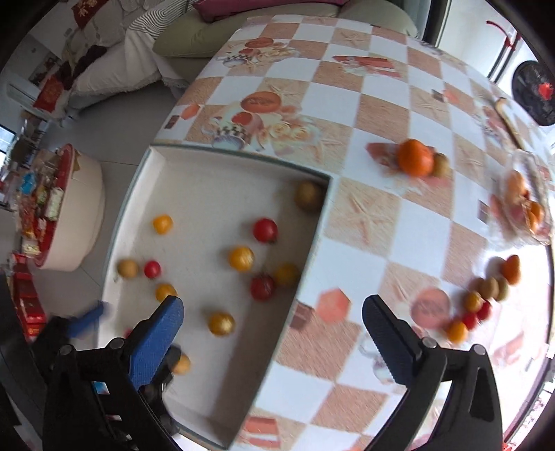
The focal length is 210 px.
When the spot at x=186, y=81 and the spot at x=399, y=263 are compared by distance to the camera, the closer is the spot at x=399, y=263.
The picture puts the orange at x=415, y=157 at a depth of 15.4 cm.
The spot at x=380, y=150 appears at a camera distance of 19.0 cm.
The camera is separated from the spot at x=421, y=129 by 18.4 cm.
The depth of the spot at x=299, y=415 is 16.1 cm.
